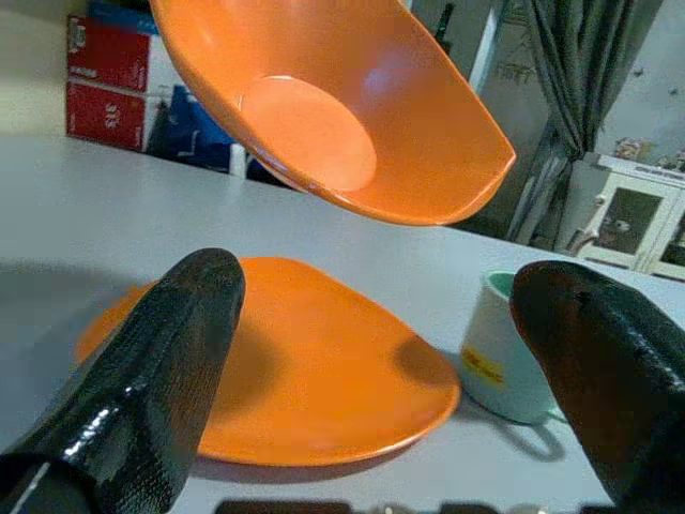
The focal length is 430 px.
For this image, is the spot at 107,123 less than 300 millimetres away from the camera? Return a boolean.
False
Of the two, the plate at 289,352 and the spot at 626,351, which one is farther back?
The plate at 289,352
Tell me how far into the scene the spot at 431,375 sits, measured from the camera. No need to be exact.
284 millimetres
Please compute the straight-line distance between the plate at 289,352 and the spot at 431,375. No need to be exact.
94 millimetres
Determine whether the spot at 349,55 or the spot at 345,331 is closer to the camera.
The spot at 349,55
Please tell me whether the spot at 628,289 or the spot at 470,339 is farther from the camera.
The spot at 470,339
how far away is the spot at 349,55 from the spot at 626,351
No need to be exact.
247 millimetres
